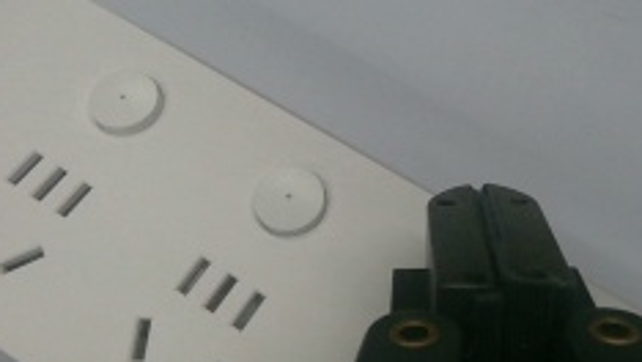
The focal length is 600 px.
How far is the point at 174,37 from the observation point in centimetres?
18.0

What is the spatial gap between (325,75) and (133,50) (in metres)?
0.05

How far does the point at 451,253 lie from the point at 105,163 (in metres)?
0.08

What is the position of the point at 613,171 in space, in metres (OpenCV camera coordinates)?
(0.081, -0.003, 0.155)

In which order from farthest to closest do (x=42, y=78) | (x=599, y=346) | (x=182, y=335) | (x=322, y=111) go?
(x=322, y=111) → (x=42, y=78) → (x=182, y=335) → (x=599, y=346)

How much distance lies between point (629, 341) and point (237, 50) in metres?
0.14

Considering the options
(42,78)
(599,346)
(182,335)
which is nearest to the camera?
(599,346)

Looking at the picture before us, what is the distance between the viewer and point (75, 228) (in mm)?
122

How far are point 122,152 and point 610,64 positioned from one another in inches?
5.34

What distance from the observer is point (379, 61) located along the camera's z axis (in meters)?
0.17

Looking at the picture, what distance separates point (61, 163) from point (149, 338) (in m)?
0.04

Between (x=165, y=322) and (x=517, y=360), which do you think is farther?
(x=165, y=322)

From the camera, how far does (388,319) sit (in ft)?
0.24

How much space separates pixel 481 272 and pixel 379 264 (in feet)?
0.14

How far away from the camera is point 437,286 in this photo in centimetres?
7.3

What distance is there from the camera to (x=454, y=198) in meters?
0.11

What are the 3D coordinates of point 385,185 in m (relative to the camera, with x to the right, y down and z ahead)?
(0.013, 0.001, 0.121)

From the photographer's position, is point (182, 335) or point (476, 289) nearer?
point (476, 289)

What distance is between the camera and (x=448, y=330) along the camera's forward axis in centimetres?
6.9

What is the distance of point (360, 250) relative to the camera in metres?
0.12

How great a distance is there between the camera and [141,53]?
0.14 metres

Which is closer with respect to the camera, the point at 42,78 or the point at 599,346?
the point at 599,346

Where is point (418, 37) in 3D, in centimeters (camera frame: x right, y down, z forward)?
(2.9, -4.3, 17.6)
